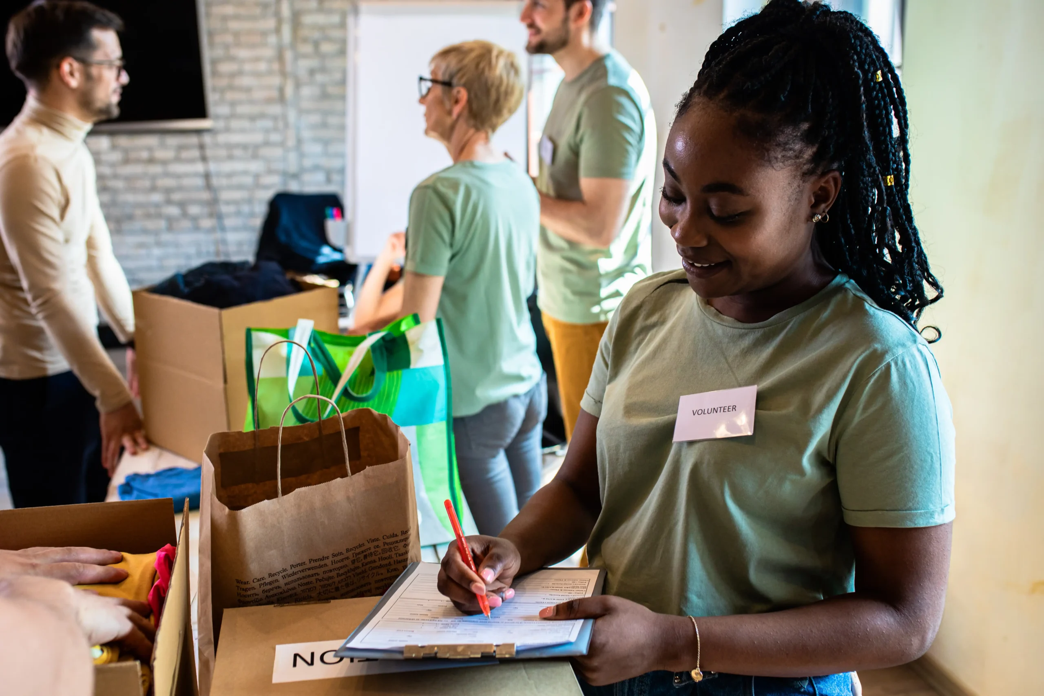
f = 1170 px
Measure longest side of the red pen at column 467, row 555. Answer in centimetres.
about 14 centimeters

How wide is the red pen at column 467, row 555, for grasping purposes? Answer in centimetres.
about 1 centimeter

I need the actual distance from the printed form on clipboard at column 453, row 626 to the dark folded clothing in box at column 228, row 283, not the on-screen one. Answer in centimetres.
about 125 centimeters

